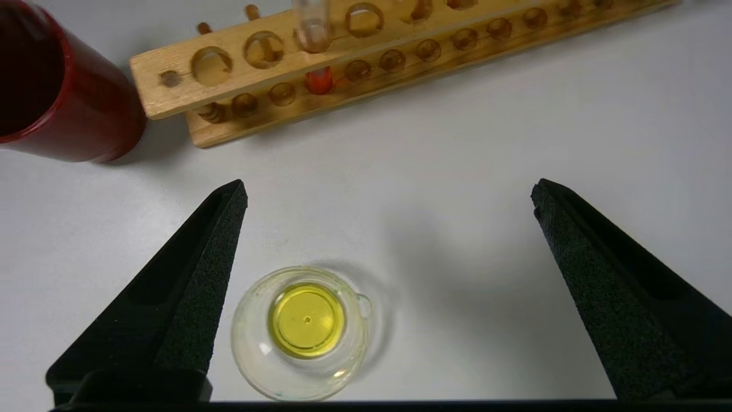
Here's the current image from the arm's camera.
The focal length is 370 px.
* **pixel column 273, row 296 camera range (inches):** 10.9
* **pixel column 289, row 357 camera depth (inches):** 10.9
* **Euclidean distance pixel column 402, row 63 to pixel column 595, row 317 (inches):** 9.4
* **pixel column 269, row 133 range from camera (inches):** 11.3
* **closer: pixel column 402, row 63 or pixel column 595, row 317:** pixel column 595, row 317
* **pixel column 51, row 101 depth value (inches):** 9.7
